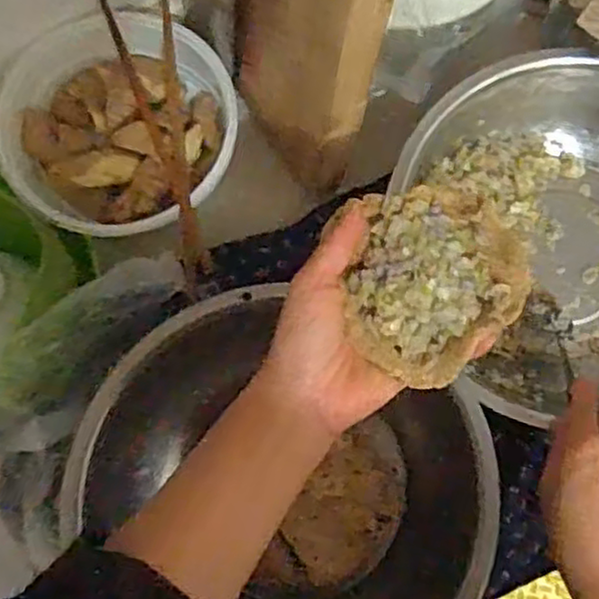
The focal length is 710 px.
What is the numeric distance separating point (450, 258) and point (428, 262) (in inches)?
0.52

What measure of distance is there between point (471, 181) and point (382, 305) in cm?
19.9

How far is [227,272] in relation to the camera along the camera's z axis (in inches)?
21.49

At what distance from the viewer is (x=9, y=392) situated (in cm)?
49.0

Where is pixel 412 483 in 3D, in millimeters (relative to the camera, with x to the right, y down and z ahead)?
(88, 137, 537)

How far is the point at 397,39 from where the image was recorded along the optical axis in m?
0.43

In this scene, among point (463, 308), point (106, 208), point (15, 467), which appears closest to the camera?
point (463, 308)

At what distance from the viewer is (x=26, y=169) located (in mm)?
555

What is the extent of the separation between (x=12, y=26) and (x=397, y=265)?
37.9 centimetres

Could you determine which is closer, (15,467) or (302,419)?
(302,419)

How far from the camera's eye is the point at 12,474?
1.620ft

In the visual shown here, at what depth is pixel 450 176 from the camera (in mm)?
528

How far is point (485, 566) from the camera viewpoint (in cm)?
44.2

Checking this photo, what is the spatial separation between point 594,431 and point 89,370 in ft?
1.05

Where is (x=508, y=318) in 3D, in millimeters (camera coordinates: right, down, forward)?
(110, 10, 360)

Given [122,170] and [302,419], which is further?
[122,170]

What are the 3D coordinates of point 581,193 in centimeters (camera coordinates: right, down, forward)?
(22.8, -8.6, 54.4)

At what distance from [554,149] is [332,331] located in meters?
0.30

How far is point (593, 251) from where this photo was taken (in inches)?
21.22

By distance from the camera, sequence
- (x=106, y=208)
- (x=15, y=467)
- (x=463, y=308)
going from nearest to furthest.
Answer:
(x=463, y=308)
(x=15, y=467)
(x=106, y=208)

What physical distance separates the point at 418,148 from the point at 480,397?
18.2cm

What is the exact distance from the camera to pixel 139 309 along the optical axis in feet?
1.60
